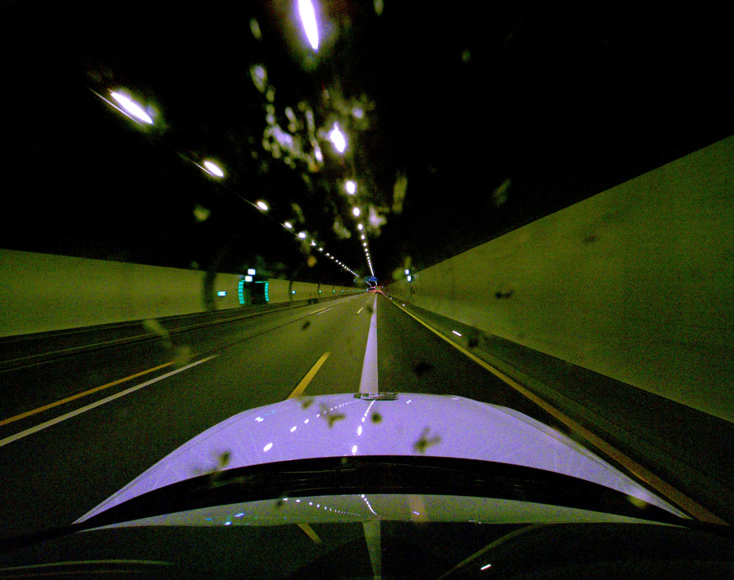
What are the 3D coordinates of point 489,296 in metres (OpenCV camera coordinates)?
(4.02, 0.29, 9.39)

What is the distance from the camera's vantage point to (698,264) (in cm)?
334

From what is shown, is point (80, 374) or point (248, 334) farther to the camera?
point (248, 334)

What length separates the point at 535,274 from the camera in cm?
675

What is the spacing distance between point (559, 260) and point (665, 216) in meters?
2.20

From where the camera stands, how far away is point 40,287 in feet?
34.6

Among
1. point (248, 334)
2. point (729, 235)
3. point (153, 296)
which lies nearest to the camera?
point (729, 235)

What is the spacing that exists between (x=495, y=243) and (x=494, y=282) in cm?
128

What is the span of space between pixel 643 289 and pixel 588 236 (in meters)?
1.36

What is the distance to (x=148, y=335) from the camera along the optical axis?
8896 millimetres

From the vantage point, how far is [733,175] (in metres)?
2.94

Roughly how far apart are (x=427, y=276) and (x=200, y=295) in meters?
16.8

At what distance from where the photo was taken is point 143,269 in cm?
1508

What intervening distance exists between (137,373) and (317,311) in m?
15.4

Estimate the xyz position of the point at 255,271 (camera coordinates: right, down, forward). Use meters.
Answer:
(-11.96, -1.73, 28.09)

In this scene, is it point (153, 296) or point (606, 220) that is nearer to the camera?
point (606, 220)

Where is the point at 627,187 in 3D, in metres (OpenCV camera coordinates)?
(3.80, -1.48, 4.09)

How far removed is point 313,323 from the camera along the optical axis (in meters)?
13.0

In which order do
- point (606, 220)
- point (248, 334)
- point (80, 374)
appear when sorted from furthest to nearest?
point (248, 334)
point (80, 374)
point (606, 220)

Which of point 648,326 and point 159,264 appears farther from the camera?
point 159,264

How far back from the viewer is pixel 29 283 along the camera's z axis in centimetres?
1025

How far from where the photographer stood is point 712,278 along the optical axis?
3.20 metres

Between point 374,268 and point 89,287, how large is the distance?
2514 inches
